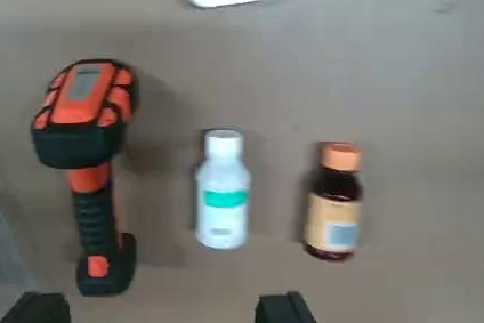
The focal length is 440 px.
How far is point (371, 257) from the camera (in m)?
0.43
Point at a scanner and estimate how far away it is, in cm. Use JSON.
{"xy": [89, 114], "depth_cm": 32.0}
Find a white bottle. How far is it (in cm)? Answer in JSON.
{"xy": [223, 207], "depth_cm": 37.6}
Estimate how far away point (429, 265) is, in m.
0.43
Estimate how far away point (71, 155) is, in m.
0.31
